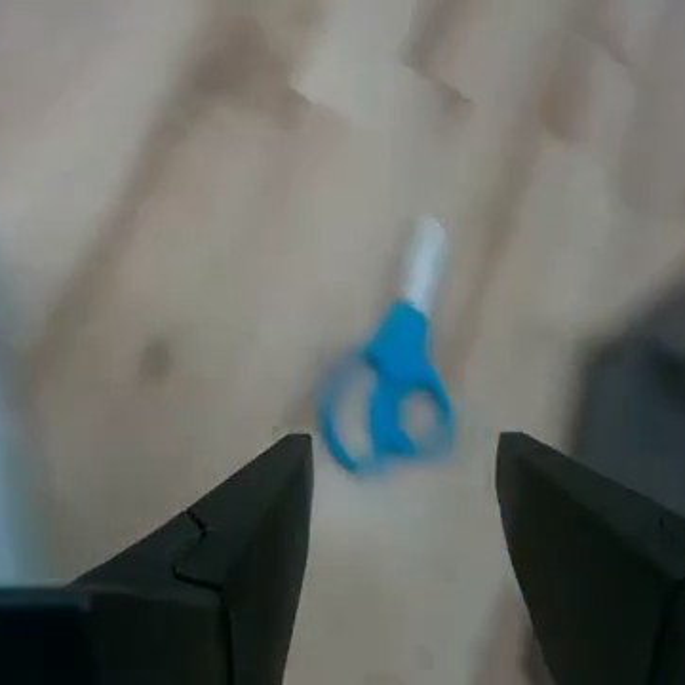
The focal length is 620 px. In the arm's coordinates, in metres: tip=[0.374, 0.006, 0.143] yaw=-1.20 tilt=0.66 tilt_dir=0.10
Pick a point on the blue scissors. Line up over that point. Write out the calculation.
Blue scissors: pixel (392, 354)
Spot straight below the gripper: (304, 500)
Gap right in the picture: about 0.040 m
Gap up in the picture: about 0.064 m
Picture right, in the arm's axes = (cos(yaw), sin(yaw)) = (cos(-1.20), sin(-1.20)) = (0.362, -0.932)
Picture up, in the arm's axes = (-sin(yaw), cos(yaw)) = (0.932, 0.362)
Move = gap right * picture right + gap up * picture up = 0.040 * (0.362, -0.932) + 0.064 * (0.932, 0.362) = (0.074, -0.014) m
Goal = tip + move = (0.374, 0.006) + (0.074, -0.014) = (0.448, -0.008) m
Distance to move = sqrt(0.074^2 + (-0.014)^2) = 0.075 m
Lined up before the move (within 0.02 m)? 0.075 >= 0.02, so no
